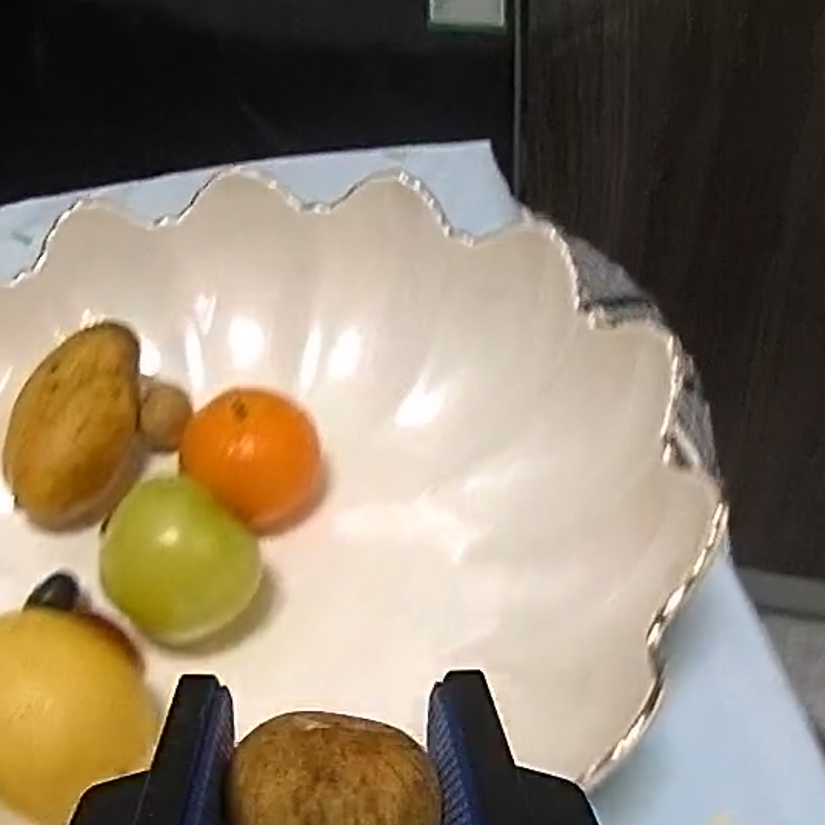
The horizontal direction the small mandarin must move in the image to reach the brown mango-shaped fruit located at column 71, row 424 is left.
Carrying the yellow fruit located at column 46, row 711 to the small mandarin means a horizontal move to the right in the frame.
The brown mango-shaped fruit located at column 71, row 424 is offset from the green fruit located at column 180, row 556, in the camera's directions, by 0.044m to the left, 0.039m up and 0.046m forward.
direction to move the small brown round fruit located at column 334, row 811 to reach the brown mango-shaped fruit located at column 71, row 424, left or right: left
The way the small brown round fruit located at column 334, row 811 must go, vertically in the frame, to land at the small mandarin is up.
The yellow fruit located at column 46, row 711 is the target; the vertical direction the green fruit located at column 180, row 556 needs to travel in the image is down.
